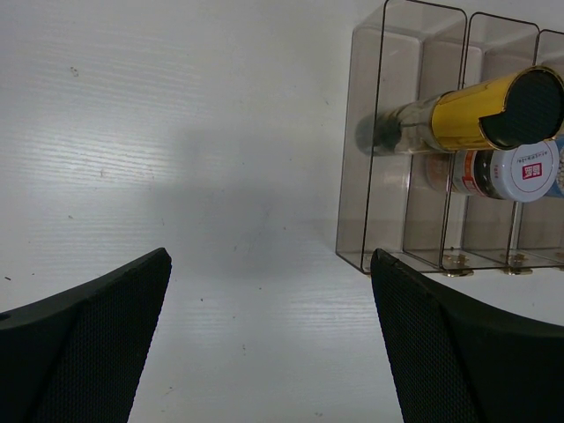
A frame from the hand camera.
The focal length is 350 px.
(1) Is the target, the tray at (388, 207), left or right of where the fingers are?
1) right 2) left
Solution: 1
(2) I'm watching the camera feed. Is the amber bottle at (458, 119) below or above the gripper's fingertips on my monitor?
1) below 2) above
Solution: 2
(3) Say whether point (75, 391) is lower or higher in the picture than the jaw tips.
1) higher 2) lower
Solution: 2
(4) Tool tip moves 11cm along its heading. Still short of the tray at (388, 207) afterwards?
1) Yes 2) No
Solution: 1
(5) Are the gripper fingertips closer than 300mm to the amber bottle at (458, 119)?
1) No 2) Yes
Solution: 2
